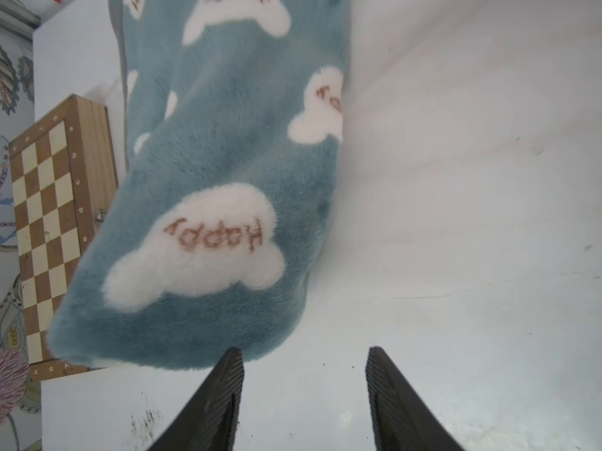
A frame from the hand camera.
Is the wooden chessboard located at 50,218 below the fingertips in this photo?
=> No.
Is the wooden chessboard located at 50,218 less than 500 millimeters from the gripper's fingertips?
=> Yes.
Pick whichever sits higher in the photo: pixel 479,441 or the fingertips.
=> The fingertips.
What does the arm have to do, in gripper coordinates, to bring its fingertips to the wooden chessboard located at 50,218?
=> Left by 251 millimeters, down by 22 millimeters, forward by 160 millimeters.
